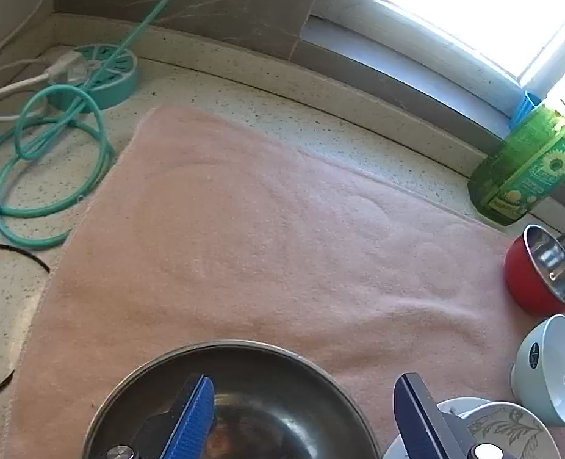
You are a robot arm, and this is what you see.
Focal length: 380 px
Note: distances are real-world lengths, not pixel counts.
### Could you work out the distance between pixel column 82, row 177 and pixel column 359, row 47? Use a full sentence.
Going straight from pixel column 82, row 177 to pixel column 359, row 47 covers 38.2 cm.

### Is pixel column 399, row 151 nearer than 100 cm to the camera or not? Answer yes or no.
yes

### Which one is more in the foreground, pixel column 102, row 395 or pixel column 24, row 192? Use a full sentence.
From the camera's viewpoint, the closer of pixel column 102, row 395 and pixel column 24, row 192 is pixel column 102, row 395.

### Is pixel column 359, row 47 farther from the camera than pixel column 82, row 177? Answer yes or no.
yes

### Which is farther out, pixel column 199, row 17 or pixel column 11, row 202? Use a full sentence.
In this photo, of pixel column 199, row 17 and pixel column 11, row 202, the more distant one is pixel column 199, row 17.

### Please estimate how far pixel column 102, row 395 lies from pixel column 199, row 17. Use a full sentence.
The distance from pixel column 102, row 395 to pixel column 199, row 17 is 42.9 cm.

